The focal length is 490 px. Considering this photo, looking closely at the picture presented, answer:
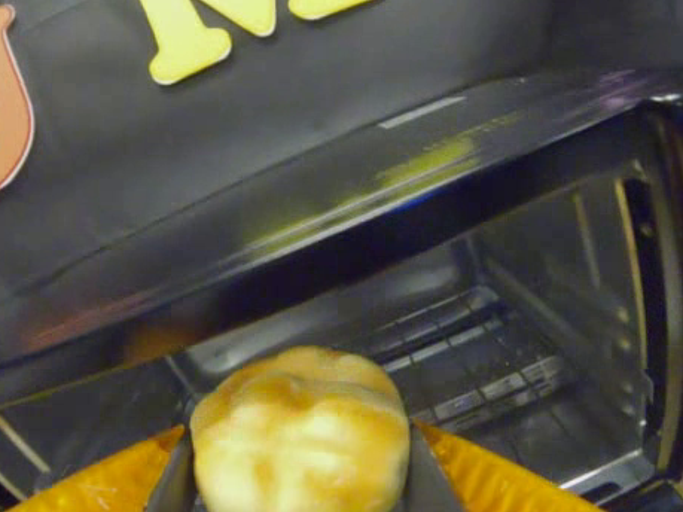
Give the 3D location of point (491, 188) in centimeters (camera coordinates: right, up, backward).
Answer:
(3.6, 1.8, -10.8)

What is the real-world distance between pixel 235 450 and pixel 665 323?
147 mm

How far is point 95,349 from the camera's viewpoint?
11.6 centimetres

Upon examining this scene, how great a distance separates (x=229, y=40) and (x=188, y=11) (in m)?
0.078

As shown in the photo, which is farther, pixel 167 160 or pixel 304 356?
pixel 167 160

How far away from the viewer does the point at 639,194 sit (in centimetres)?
12.7

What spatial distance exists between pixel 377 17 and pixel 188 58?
0.250 meters

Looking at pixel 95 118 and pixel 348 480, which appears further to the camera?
pixel 95 118

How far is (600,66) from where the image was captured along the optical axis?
564 millimetres

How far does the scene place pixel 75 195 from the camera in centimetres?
55.8

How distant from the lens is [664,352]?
0.143 meters

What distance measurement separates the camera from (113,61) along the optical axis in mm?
526

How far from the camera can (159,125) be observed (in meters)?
0.552

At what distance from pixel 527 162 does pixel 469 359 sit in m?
0.221

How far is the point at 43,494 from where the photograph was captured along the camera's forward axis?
0.087 m

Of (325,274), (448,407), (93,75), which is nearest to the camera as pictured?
(325,274)

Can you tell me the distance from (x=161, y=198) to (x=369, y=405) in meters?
0.516

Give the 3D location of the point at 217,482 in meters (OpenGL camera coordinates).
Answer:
(-0.032, -0.070, -0.113)

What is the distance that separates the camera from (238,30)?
1.764 ft

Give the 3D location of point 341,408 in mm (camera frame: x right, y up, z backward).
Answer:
(1, -48, -128)

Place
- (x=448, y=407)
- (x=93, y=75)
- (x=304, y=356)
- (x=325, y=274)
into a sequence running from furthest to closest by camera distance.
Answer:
(x=93, y=75)
(x=448, y=407)
(x=304, y=356)
(x=325, y=274)

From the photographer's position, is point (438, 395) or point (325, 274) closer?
point (325, 274)

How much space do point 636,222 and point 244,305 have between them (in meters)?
0.125
